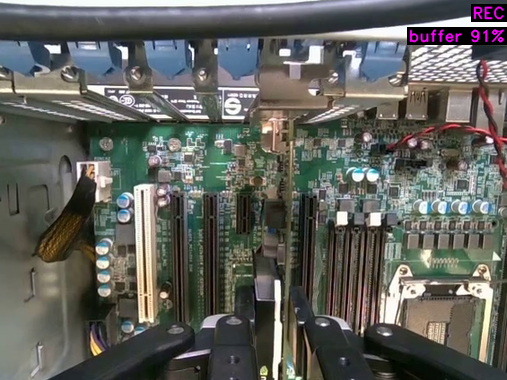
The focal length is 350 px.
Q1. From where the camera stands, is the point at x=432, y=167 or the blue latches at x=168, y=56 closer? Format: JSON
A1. {"estimate": "blue latches at x=168, y=56"}

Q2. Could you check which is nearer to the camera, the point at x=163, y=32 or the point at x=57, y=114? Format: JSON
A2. {"estimate": "point at x=163, y=32"}

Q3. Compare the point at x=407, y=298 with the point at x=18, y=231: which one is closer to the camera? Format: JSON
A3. {"estimate": "point at x=18, y=231"}

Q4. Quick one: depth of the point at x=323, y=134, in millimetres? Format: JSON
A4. {"estimate_mm": 226}

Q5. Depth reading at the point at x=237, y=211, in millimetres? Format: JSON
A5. {"estimate_mm": 223}

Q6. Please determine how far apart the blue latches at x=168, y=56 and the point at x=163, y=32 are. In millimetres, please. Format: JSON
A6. {"estimate_mm": 29}

